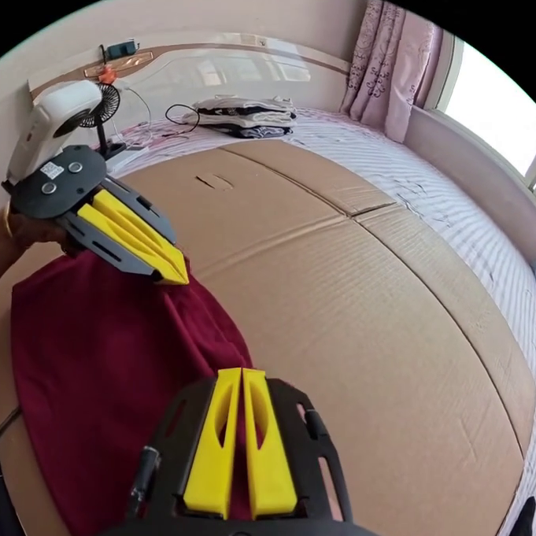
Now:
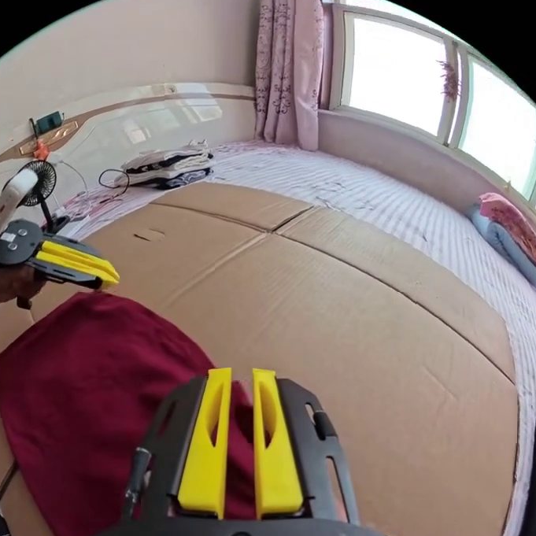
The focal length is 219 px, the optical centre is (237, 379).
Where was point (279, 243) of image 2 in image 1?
[356, 232]
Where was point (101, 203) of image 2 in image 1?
[164, 137]
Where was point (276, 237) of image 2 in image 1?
[354, 224]
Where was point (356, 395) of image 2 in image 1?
[396, 430]
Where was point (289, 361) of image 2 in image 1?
[343, 376]
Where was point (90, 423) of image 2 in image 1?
[110, 387]
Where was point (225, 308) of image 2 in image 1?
[288, 290]
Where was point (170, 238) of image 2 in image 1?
[237, 191]
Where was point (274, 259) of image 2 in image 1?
[349, 249]
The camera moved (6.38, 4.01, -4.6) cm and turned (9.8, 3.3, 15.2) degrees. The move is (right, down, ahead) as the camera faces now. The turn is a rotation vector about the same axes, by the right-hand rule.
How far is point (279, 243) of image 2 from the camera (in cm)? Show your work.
Same point in image 1: (356, 232)
Lens distortion: too large to triangulate
Estimated depth ≈ 60.5 cm
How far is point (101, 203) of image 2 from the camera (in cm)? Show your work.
Same point in image 1: (164, 137)
Lens distortion: too large to triangulate
Estimated depth ≈ 101.3 cm
